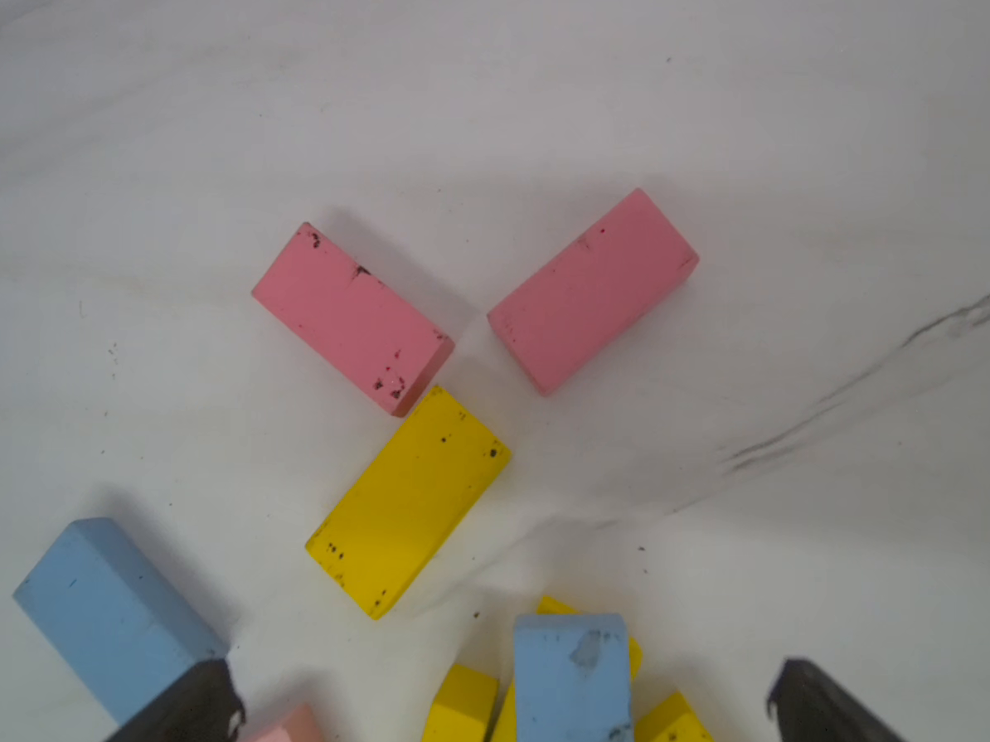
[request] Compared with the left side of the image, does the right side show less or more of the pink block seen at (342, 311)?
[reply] less
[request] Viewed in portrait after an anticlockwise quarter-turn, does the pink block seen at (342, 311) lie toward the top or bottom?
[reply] bottom
